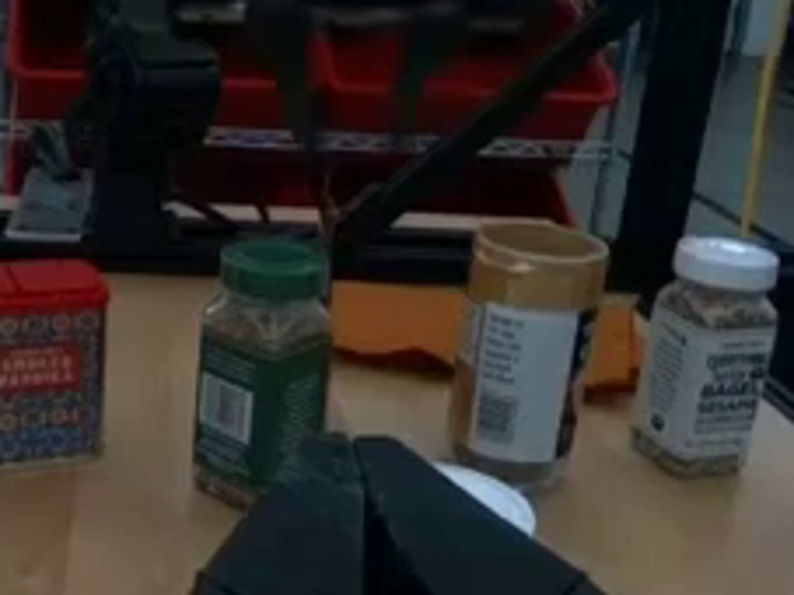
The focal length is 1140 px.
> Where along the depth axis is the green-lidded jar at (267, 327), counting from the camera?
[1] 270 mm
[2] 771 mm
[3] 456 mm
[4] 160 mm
3
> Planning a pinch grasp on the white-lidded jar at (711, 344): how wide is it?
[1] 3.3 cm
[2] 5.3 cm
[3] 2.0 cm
2
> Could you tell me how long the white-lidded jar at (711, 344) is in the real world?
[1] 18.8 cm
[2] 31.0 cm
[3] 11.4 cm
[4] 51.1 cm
3
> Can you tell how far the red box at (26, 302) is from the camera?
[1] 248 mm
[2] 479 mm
2
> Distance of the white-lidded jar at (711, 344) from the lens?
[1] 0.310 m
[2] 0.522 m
2
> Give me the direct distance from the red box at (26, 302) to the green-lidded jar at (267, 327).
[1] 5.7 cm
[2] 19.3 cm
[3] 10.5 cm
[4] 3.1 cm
3
